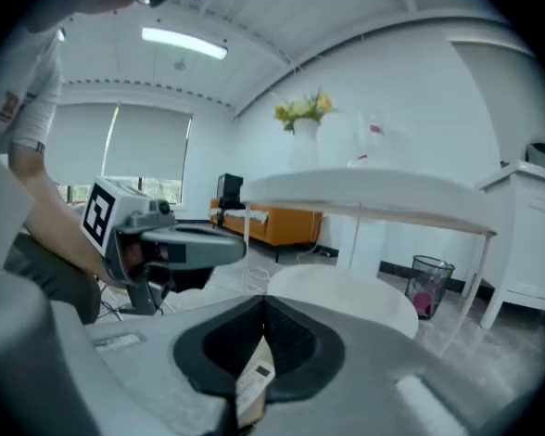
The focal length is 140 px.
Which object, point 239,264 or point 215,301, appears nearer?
point 215,301

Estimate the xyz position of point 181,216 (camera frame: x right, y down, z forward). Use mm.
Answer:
(-2036, -47, 2765)

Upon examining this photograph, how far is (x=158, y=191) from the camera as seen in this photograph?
2.465 metres

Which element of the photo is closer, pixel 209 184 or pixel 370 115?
pixel 370 115

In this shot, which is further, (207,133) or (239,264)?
(207,133)

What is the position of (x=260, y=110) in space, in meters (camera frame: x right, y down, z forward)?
(-0.212, -2.155, 2.425)

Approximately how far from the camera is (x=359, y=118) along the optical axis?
3.057 feet

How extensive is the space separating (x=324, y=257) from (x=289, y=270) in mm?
1017

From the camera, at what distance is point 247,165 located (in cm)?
274.8

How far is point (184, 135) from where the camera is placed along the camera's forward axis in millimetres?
2613

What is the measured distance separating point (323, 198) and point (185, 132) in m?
3.766

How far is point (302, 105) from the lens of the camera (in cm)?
34.9

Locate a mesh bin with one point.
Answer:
(428, 281)

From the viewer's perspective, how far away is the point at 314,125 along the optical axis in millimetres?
373

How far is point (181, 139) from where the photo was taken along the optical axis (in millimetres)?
2583

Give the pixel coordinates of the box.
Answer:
(255, 380)

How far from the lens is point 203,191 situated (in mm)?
2989

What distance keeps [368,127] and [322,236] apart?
3.691 ft

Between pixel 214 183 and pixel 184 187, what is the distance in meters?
0.692
